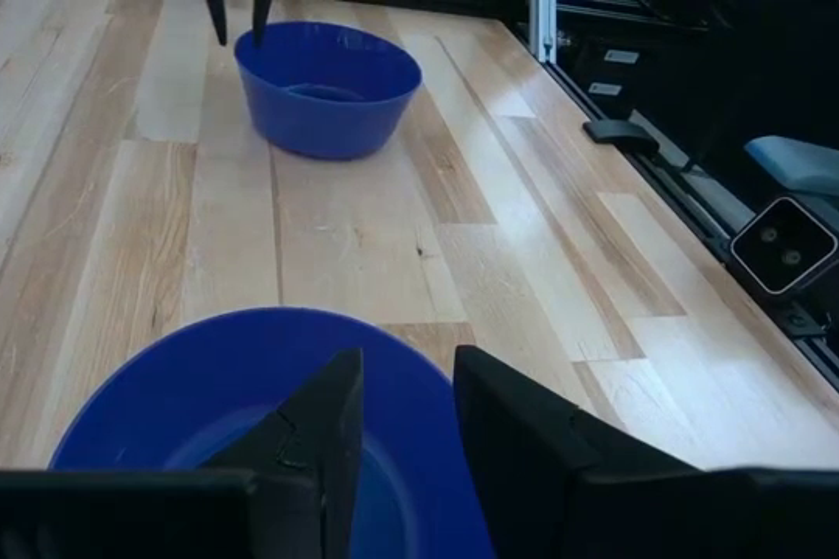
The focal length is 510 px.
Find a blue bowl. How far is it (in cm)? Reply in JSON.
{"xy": [330, 79], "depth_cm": 37.6}
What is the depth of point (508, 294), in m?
0.264
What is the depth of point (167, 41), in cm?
40.8
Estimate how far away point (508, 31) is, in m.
0.561
